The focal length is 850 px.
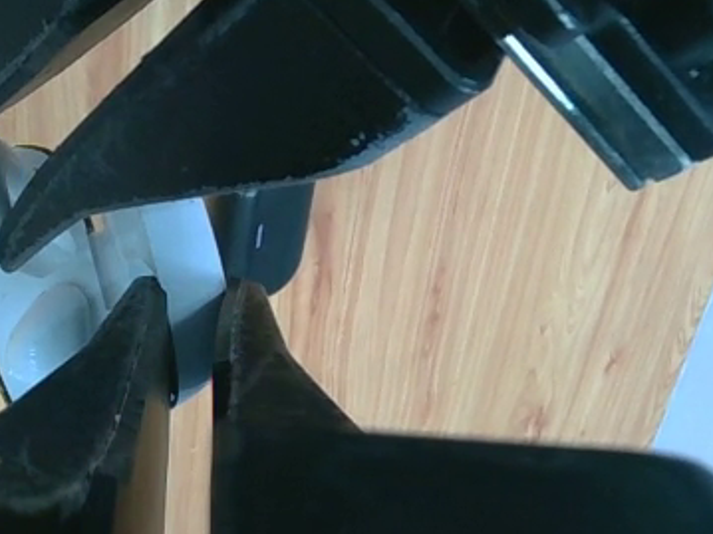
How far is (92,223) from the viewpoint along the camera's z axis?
14.3cm

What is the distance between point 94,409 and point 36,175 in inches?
1.51

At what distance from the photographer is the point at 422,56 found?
7.4 centimetres

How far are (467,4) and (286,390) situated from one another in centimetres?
4.4

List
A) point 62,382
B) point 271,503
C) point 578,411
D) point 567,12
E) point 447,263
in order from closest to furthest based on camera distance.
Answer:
1. point 271,503
2. point 567,12
3. point 62,382
4. point 447,263
5. point 578,411

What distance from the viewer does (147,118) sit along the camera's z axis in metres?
0.091

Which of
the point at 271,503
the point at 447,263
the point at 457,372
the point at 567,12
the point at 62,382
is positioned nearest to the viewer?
the point at 271,503

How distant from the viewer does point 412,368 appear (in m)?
0.451

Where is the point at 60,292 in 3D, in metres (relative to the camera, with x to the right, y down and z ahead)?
(-0.050, 0.004, 0.138)

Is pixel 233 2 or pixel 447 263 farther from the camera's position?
pixel 447 263

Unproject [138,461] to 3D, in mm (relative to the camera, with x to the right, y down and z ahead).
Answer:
(-20, 17, 75)

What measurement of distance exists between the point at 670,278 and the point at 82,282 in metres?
0.495

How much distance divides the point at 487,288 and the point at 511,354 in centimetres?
6.2

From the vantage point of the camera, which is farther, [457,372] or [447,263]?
[457,372]

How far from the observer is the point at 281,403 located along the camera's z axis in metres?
0.089

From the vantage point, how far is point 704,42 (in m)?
0.075

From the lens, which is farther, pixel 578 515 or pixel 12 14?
pixel 12 14

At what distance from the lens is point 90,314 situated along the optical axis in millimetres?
138

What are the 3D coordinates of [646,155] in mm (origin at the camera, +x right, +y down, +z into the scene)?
(26, -10, 81)

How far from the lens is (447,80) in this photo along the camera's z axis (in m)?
0.075

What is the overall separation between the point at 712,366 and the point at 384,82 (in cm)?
61.1

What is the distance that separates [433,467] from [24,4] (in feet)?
0.243

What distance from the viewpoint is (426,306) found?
0.432m
